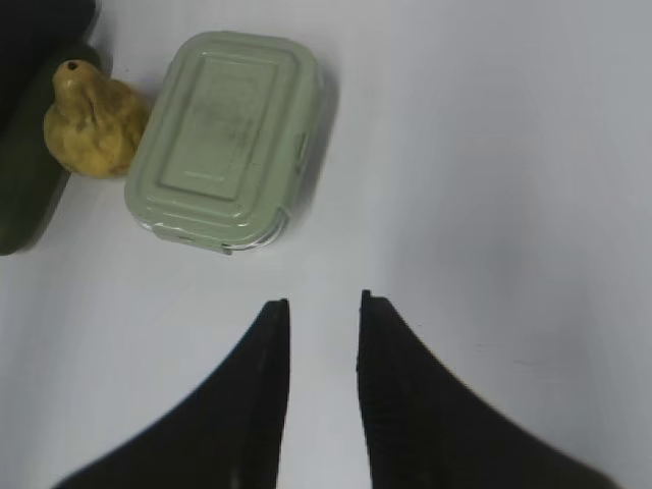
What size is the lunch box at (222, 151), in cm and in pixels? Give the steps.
True size: about 14.7 cm
Edges: (197, 246), (254, 34)
Size in pixels = sqrt((254 - 197)^2 + (246 - 34)^2) = 220 px
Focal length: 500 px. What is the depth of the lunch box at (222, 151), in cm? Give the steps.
Depth = focal length * true size / size in pixels = 500 * 14.7 / 220 = 33.4 cm
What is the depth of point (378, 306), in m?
0.111
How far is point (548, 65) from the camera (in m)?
0.354
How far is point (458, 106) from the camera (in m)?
0.355
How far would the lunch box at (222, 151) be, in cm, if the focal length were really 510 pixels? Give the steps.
Depth = focal length * true size / size in pixels = 510 * 14.7 / 220 = 34.1 cm
